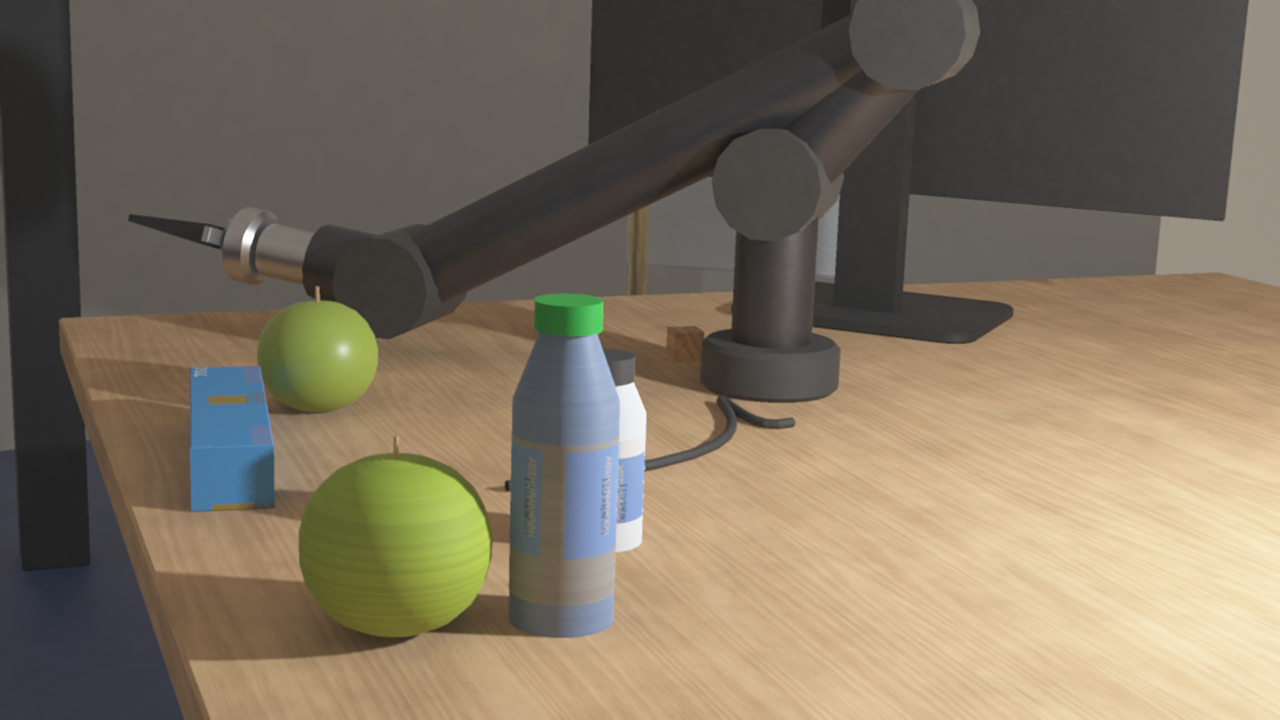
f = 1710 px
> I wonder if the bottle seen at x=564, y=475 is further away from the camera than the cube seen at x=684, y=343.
Nope.
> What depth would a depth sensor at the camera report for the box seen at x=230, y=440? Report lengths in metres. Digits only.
0.92
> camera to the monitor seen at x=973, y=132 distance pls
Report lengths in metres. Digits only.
1.45
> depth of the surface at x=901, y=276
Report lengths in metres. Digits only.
1.49
